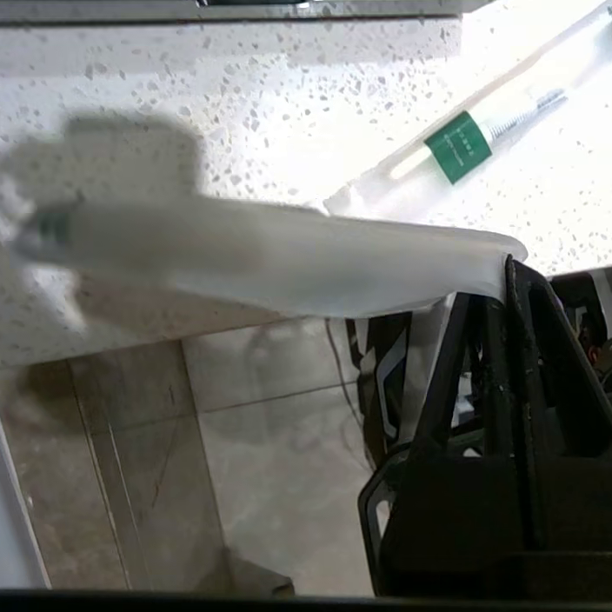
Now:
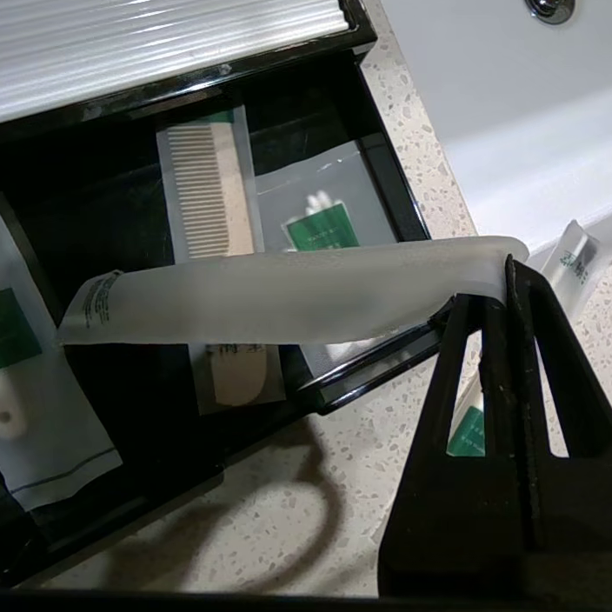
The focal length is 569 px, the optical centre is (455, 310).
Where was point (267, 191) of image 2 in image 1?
out of view
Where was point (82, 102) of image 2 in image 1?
out of view
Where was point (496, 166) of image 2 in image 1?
out of view
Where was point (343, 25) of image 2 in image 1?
out of view
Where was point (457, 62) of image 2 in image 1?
out of view
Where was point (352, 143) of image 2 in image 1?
out of view
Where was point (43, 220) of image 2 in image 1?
out of view
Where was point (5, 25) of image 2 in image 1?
out of view
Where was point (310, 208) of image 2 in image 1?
out of view
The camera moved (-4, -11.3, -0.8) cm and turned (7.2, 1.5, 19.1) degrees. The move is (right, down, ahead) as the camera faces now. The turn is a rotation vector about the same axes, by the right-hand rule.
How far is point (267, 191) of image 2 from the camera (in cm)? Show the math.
Same point in image 1: out of view, so can't triangulate
Depth ≈ 26.7 cm
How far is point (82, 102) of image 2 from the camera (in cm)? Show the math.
Same point in image 1: out of view, so can't triangulate
Depth ≈ 19.7 cm
